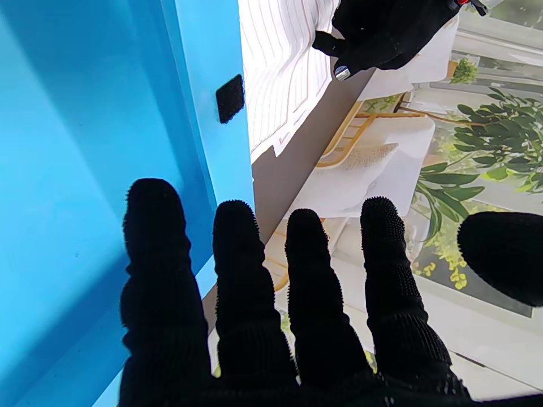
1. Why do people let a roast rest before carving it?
Resting lets the juices settle back into the meat so that less runs out when it is cut.
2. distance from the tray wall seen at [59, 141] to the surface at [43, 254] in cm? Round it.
6 centimetres.
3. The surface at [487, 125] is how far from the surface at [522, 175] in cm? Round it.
16 centimetres.
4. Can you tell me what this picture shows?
Black gripper fingers reach in beside a bright blue surface and a striped white item, with another black-gloved hand, pale chairs and green plants beyond.
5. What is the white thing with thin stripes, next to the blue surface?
striped cloth or paper
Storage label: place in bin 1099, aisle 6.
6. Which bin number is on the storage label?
bin 1099
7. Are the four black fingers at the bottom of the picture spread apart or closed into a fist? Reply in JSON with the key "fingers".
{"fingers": "spread apart"}
